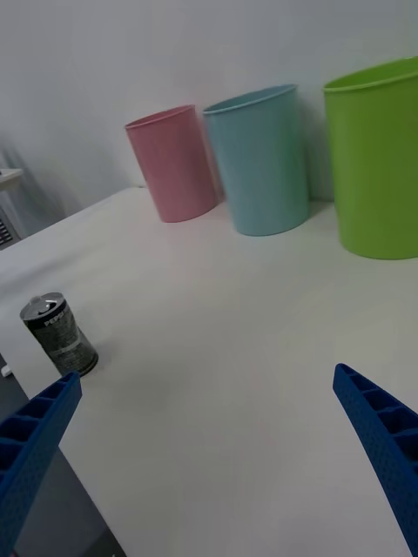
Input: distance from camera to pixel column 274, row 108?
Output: In this image, the depth of pixel column 274, row 108 is roughly 50.3 cm.
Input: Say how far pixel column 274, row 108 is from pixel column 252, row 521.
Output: Pixel column 274, row 108 and pixel column 252, row 521 sit about 50.7 cm from each other.
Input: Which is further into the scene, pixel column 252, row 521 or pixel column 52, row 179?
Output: Of pixel column 252, row 521 and pixel column 52, row 179, the camera is farther from pixel column 52, row 179.
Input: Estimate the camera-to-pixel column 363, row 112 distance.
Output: Relative to the camera, pixel column 363, row 112 sits at a depth of 37.8 cm.
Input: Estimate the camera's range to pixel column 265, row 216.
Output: The depth of pixel column 265, row 216 is 60.0 cm.
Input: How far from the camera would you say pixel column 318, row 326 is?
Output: Pixel column 318, row 326 lies at roughly 39.4 cm from the camera.
